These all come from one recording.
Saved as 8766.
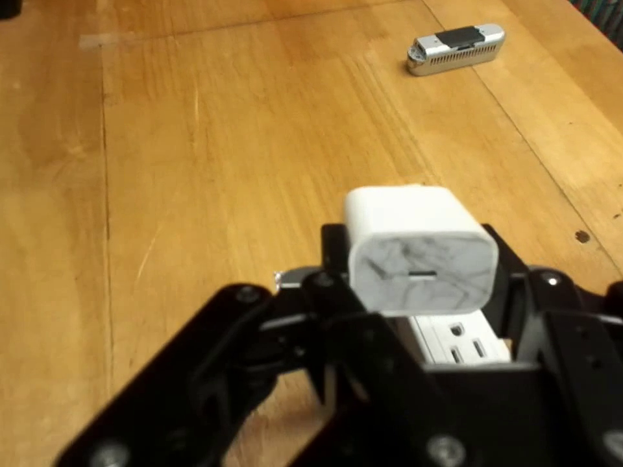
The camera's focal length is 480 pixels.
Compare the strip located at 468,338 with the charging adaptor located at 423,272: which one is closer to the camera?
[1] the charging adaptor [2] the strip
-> 1
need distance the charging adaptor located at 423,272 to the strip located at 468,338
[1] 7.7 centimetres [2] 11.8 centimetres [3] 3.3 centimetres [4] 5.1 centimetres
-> 2
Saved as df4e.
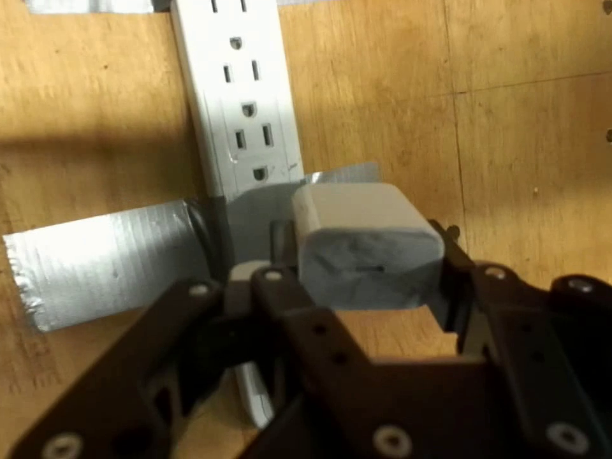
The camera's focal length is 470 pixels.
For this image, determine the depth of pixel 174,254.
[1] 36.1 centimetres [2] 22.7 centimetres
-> 2
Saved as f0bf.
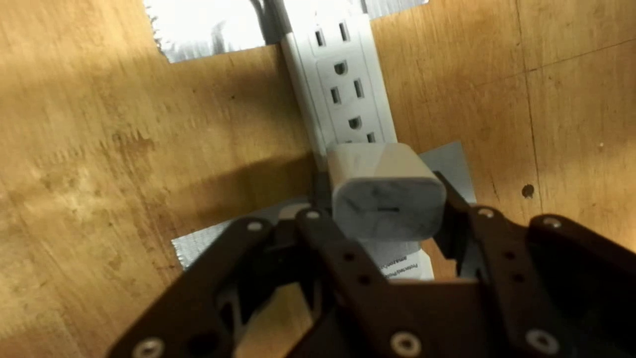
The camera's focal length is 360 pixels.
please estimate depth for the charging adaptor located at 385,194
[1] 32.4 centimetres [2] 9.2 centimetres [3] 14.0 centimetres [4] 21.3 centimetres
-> 3
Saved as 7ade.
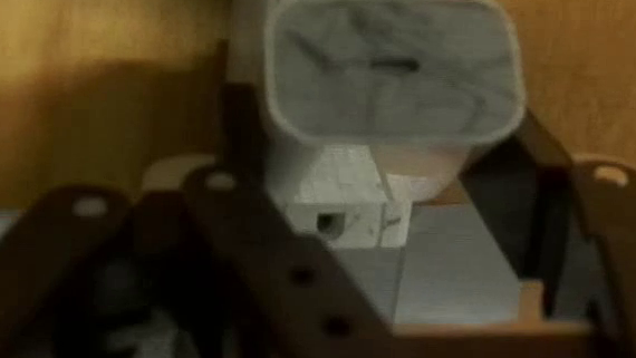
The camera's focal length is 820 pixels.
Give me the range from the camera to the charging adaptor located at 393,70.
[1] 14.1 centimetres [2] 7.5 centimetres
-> 1
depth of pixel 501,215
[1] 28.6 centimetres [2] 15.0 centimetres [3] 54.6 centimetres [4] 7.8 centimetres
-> 2
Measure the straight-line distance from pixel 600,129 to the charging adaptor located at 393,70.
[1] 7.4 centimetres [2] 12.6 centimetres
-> 2
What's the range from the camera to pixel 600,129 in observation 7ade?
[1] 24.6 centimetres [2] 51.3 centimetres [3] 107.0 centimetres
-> 1
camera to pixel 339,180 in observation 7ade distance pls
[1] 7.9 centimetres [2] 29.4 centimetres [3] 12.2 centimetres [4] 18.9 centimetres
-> 4
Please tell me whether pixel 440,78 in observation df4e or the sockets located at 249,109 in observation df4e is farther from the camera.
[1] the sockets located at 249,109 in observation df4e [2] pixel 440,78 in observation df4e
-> 2
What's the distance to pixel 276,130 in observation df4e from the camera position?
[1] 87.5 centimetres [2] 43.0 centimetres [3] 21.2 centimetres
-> 3
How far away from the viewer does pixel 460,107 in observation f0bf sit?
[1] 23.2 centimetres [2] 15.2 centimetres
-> 1
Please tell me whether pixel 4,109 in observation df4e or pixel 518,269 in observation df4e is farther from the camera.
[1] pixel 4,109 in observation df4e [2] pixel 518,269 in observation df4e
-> 2
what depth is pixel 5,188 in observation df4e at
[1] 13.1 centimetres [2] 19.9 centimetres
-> 2
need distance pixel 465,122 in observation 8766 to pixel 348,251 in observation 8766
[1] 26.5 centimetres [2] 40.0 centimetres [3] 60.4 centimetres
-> 1
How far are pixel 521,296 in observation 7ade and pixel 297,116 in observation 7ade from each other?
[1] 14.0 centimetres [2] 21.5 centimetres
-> 1
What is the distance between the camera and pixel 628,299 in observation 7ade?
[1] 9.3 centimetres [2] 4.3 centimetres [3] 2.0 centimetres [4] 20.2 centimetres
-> 1
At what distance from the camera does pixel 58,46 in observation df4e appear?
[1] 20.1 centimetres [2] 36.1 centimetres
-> 1
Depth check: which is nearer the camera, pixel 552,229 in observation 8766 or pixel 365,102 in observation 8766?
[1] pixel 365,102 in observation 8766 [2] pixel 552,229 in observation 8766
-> 2
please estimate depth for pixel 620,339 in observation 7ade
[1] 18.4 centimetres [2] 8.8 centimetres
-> 2
